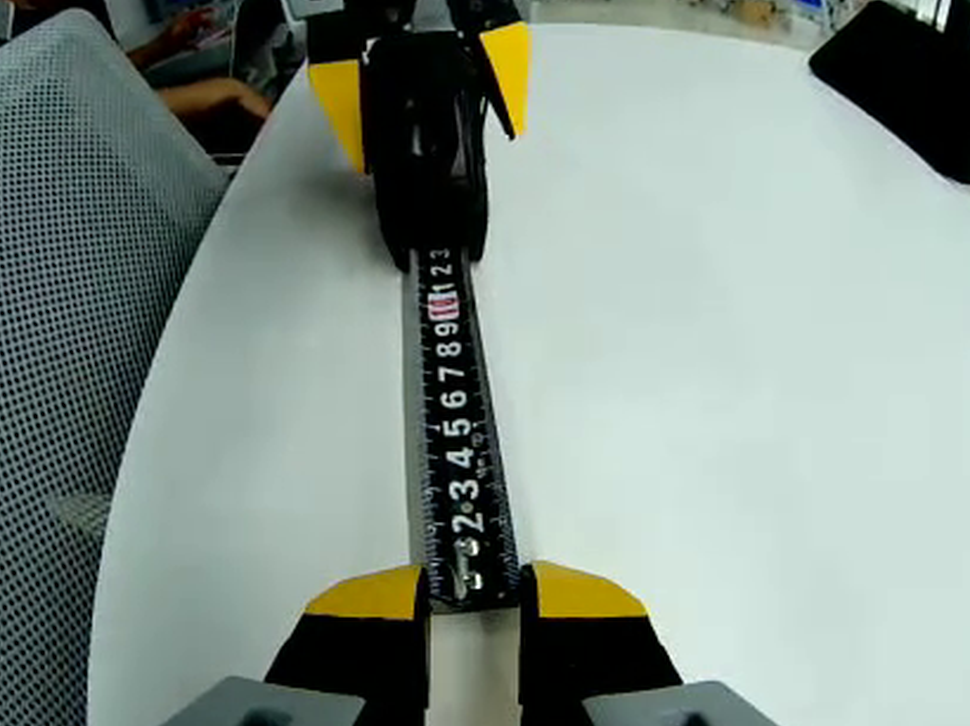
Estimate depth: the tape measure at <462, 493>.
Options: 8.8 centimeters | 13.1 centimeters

13.1 centimeters

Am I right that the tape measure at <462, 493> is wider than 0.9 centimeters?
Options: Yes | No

Yes

